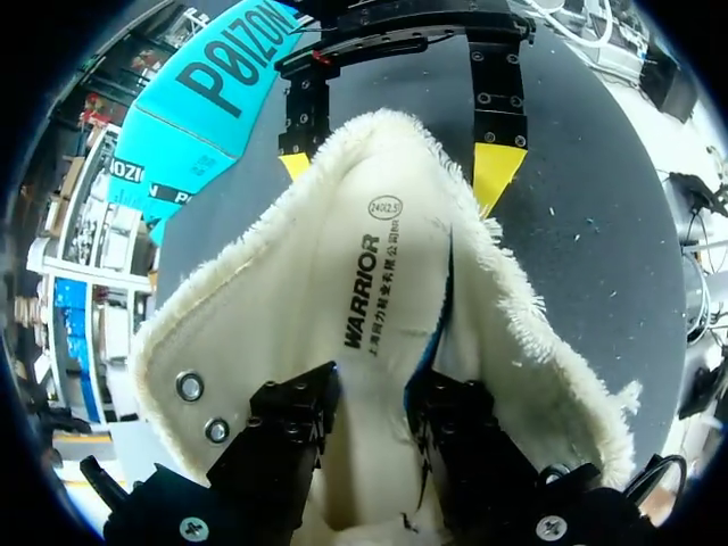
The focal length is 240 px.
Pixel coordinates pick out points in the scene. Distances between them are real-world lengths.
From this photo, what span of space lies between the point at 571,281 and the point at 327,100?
6.22 inches

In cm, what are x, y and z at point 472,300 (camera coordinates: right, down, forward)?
(3.7, 0.8, 8.1)

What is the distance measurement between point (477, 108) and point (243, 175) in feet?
0.746

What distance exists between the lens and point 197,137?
6.48 inches

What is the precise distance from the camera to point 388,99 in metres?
0.146

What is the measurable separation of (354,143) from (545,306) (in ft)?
0.387

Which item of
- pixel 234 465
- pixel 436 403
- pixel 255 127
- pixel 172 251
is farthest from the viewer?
pixel 172 251

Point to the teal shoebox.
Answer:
(217, 85)

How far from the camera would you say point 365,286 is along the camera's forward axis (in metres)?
0.108

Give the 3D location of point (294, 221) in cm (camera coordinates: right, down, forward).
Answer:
(-3.1, -2.4, 9.2)

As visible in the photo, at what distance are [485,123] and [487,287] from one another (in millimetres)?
62

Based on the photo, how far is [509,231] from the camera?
103 mm

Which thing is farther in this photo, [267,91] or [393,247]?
[267,91]

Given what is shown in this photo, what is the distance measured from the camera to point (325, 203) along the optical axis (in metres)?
0.110

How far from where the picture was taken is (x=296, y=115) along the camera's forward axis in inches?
3.98

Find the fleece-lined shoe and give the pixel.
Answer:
[286,308]

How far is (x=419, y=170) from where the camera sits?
0.341ft

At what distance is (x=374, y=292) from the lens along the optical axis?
0.350ft

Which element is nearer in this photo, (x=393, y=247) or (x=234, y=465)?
(x=234, y=465)
